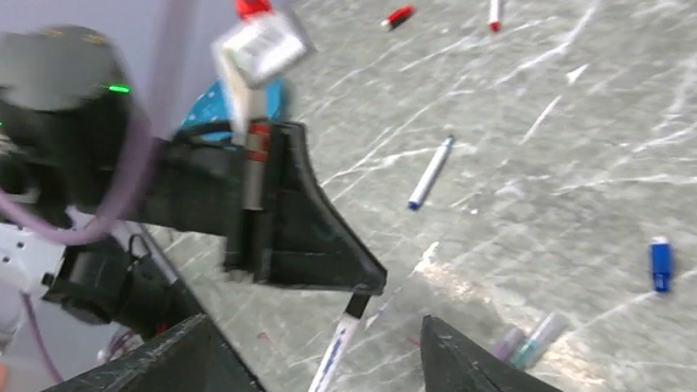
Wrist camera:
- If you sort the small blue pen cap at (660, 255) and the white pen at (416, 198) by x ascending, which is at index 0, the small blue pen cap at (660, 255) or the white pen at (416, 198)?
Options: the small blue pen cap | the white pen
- the white pen
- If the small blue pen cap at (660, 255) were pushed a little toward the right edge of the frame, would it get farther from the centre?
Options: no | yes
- yes
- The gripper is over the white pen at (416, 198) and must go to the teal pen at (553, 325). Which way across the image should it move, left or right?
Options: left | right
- right
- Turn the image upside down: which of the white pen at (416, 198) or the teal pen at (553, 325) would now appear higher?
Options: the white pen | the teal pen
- the teal pen
